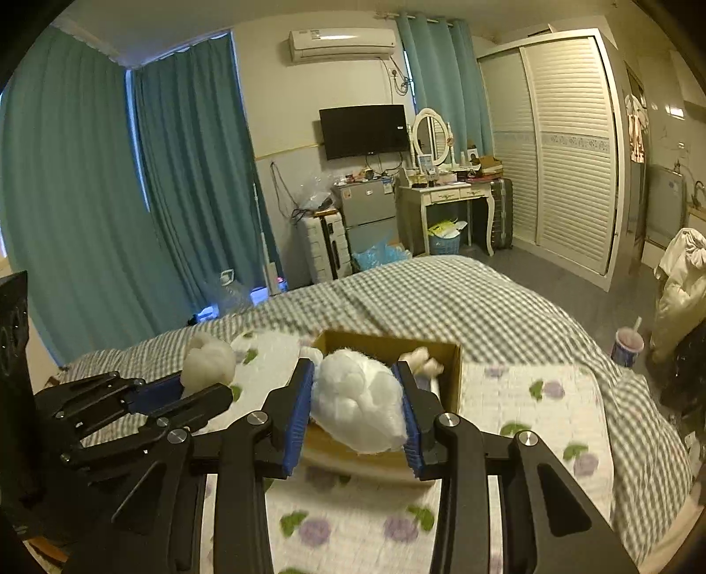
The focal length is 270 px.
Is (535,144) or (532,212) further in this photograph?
(532,212)

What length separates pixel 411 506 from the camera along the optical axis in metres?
0.264

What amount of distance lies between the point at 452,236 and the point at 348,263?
2.917ft

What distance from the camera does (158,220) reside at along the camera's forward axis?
67.72 inches

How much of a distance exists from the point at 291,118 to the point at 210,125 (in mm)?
649

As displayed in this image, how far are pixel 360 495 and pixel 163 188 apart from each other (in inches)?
91.16

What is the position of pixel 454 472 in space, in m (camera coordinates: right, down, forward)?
(0.027, 0.046, 0.056)

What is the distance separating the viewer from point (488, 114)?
2.020 metres

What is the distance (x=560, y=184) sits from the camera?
5.236 feet

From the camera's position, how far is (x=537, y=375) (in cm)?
38.1

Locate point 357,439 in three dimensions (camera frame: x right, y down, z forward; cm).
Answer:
(0.2, 5.1, 8.8)

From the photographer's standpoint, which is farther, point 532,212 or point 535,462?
point 532,212

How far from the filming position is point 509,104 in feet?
5.654

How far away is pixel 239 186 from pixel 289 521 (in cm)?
218.3

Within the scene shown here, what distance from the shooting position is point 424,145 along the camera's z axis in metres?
2.054

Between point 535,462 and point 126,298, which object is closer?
point 535,462

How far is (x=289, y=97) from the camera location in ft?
5.485

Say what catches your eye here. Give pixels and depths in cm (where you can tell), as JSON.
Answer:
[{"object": "oval mirror", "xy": [446, 194]}, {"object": "white louvred wardrobe", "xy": [569, 146]}, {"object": "grey-and-white checked bedcover", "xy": [441, 292], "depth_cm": 62.9}, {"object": "fluffy white plush", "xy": [360, 398], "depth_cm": 9.3}, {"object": "wall-mounted television", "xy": [364, 131], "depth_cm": 188.2}]
